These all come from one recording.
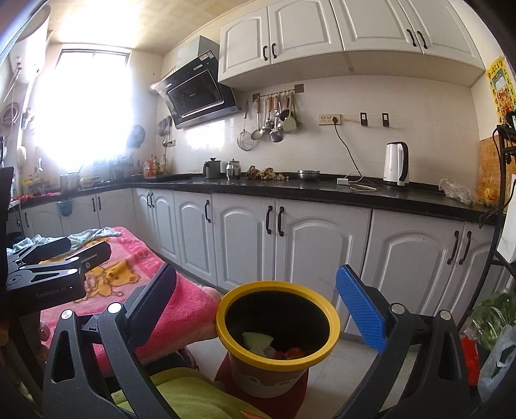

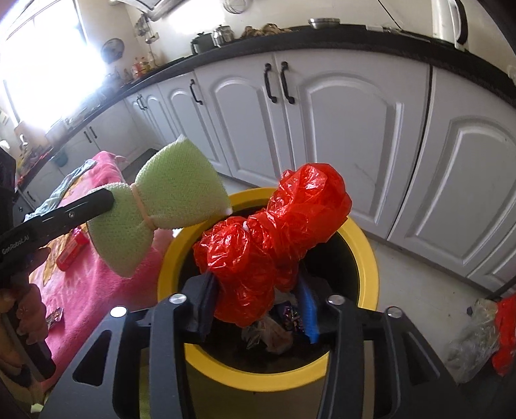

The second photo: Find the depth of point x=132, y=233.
13.9 cm.

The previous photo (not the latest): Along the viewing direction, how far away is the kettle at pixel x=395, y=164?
79.7 cm.

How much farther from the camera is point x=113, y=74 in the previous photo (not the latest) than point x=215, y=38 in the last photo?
85.0 cm.

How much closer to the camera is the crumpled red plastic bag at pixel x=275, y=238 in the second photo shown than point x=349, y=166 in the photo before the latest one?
102.2 cm.

